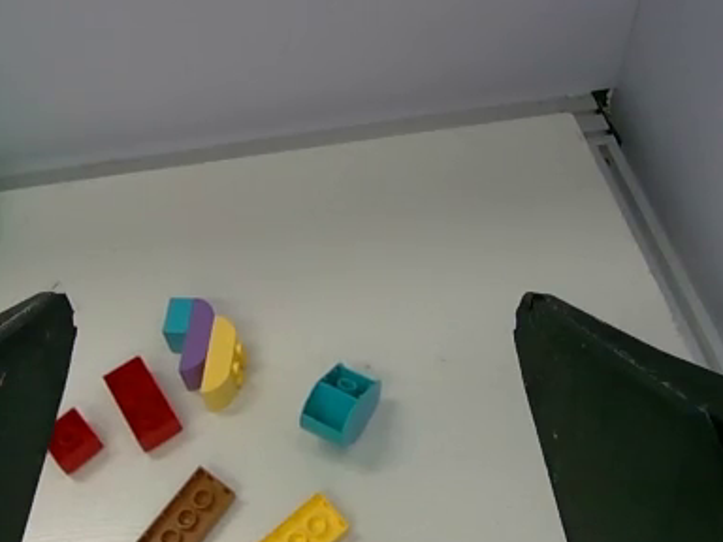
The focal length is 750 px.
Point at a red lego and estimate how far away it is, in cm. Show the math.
Pixel: (134, 388)
Endpoints: (121, 365), (164, 440)
Apparent size = √((164 - 121)² + (440 - 365)²) = 86 px
Physical size ≈ 6.5 cm
Depth = focal length × physical size / apparent size = 750 × 6.5 / 86 = 56.7 cm
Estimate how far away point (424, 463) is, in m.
0.500
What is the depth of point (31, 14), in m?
0.613
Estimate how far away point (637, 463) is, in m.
0.095
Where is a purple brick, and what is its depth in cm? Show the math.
Pixel: (202, 311)
Endpoints: (187, 388), (204, 301)
Apparent size = √((204 - 187)² + (388 - 301)²) = 89 px
Physical size ≈ 6.6 cm
Depth = focal length × physical size / apparent size = 750 × 6.6 / 89 = 55.6 cm
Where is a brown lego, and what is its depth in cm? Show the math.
Pixel: (202, 501)
Endpoints: (167, 504), (205, 535)
Apparent size = √((205 - 167)² + (535 - 504)²) = 49 px
Physical size ≈ 3.3 cm
Depth = focal length × physical size / apparent size = 750 × 3.3 / 49 = 50.5 cm
